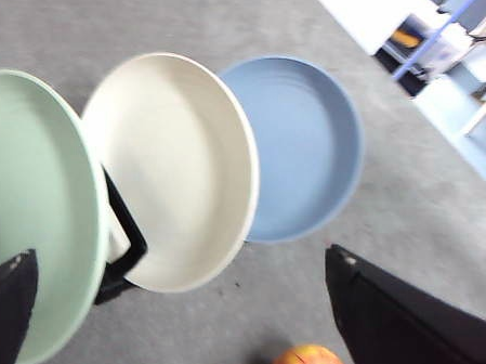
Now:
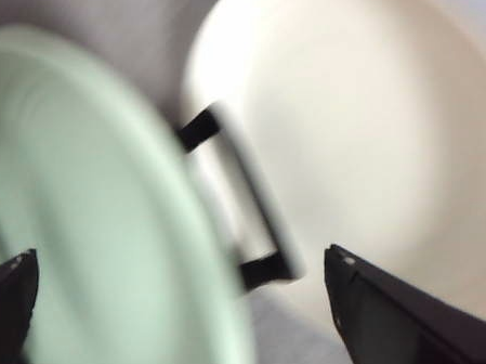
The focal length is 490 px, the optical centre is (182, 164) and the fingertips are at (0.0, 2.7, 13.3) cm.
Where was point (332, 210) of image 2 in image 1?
[160, 214]
